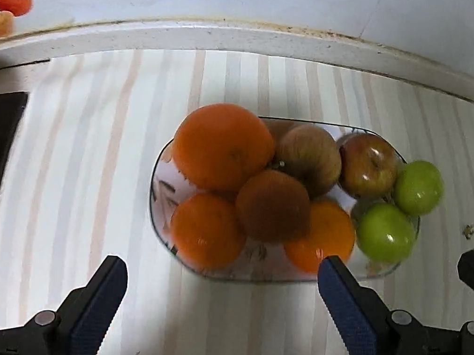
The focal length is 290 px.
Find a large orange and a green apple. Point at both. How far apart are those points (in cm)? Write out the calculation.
Large orange: pixel (222, 144), depth ~ 21.1 cm
Green apple: pixel (418, 188), depth ~ 21.6 cm
Offset across the image ~ 18.1 cm
Depth offset = 21.6 - 21.1 = 0.5 cm
Total distance = sqrt(offset across the image**2 + depth offset**2) = sqrt(18.1**2 + 0.5**2) = 18.1 cm
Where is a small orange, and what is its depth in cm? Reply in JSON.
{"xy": [329, 235], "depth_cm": 21.3}
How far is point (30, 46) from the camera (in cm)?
30.4
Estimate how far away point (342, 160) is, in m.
0.242
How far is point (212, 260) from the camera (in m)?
0.214
